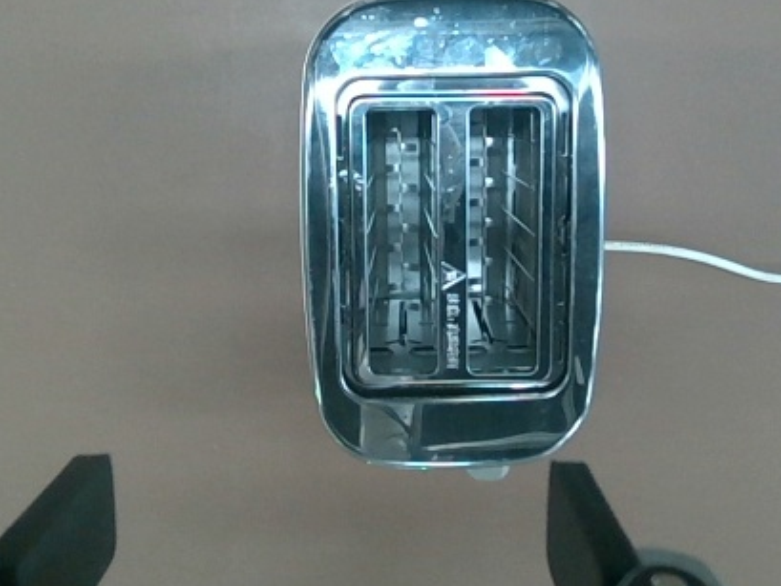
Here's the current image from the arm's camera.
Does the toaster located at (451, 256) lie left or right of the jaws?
Right.

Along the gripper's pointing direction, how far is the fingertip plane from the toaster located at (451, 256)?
21.8 centimetres.

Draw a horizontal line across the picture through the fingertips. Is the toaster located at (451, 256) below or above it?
Above.

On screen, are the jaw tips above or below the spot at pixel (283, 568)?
Above.

